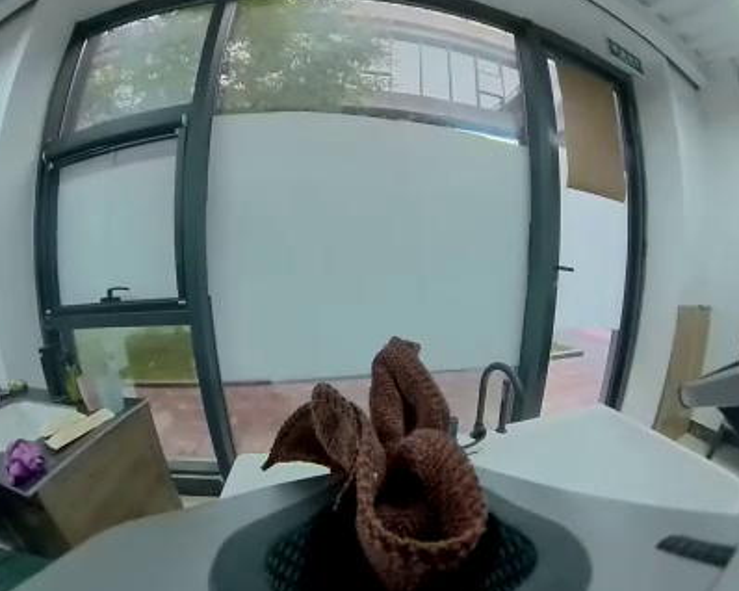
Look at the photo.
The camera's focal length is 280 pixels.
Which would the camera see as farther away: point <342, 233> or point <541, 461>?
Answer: point <342, 233>
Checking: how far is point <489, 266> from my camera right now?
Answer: ~1.33 m
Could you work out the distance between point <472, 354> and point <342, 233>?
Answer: ~0.88 m
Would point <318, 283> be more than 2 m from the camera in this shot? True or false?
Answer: false
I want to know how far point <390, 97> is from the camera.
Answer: ~1.19 m
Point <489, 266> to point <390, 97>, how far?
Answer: ~0.93 m
